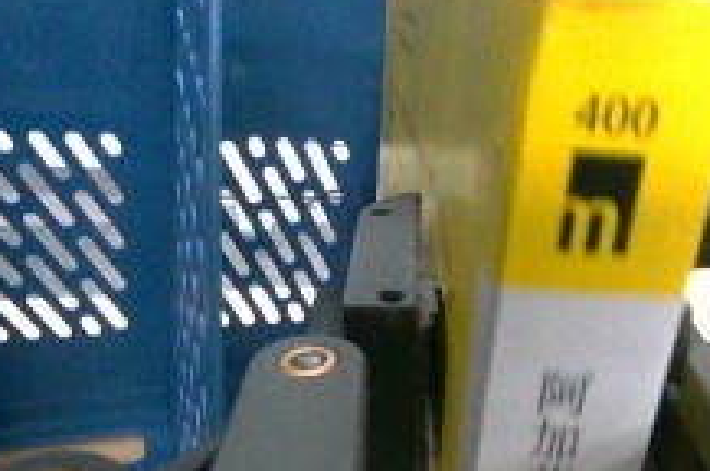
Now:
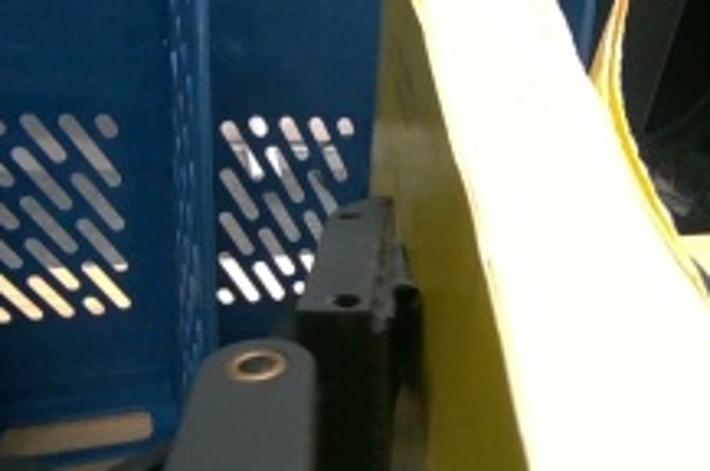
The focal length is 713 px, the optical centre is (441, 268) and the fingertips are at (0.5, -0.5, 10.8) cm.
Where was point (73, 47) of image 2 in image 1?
[82, 64]
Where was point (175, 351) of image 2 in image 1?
[170, 374]
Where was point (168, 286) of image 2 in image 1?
[165, 306]
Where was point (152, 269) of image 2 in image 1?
[149, 289]
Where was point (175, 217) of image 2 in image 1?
[176, 234]
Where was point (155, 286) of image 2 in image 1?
[152, 306]
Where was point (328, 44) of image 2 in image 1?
[327, 67]
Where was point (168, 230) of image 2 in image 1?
[168, 248]
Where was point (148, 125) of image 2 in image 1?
[151, 144]
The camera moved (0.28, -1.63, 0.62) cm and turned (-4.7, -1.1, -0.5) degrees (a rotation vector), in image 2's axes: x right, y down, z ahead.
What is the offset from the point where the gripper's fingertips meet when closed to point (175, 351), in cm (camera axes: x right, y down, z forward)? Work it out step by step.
Same point in image 1: (170, 374)
Lens distortion: small
With the camera's turn undone = (170, 374) rotated by (4.7, 1.1, 0.5) degrees = (187, 312)
Shift in y = 312 − 351 = -39 px
Pixels from centre = 312 − 268 = 44 px
Depth = (focal length × move down − pixels from centre × move ahead) / shift = (713 × (-1.63) − 44 × 0.62) / (-39) = (-1162.19 − 27.28) / (-39) = -1189.47 / (-39) = 30.5 cm
Right of the camera = (x − centre x) × depth / focal length = (175 − 441) × 30.5 / 713 = -11.4 cm
Down from the camera = (y − centre y) × depth / focal length = (351 − 268) × 30.5 / 713 = 3.6 cm
Offset = (right, down, depth) − fingertips = (-11.4, 3.6, 30.5) − (0.5, -0.5, 10.8) = (-11.9, 4.1, 19.7) cm
Between the fingers? no
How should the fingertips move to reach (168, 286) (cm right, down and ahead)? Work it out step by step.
Same point in image 1: (165, 306)
Lens distortion: small
With the camera's turn undone = (165, 306) rotated by (4.7, 1.1, 0.5) degrees = (181, 245)
Shift in y = 245 − 286 = -41 px
Pixels from centre = 245 − 268 = -23 px
Depth = (focal length × move down − pixels from centre × move ahead) / shift = (713 × (-1.63) − (-23) × 0.62) / (-41) = (-1162.19 − (-14.26)) / (-41) = -1147.93 / (-41) = 28.0 cm
Right of the camera = (x − centre x) × depth / focal length = (168 − 441) × 28.0 / 713 = -10.7 cm
Down from the camera = (y − centre y) × depth / focal length = (286 − 268) × 28.0 / 713 = 0.7 cm
Offset = (right, down, depth) − fingertips = (-10.7, 0.7, 28.0) − (0.5, -0.5, 10.8) = (-11.2, 1.2, 17.2) cm
Between the fingers? no
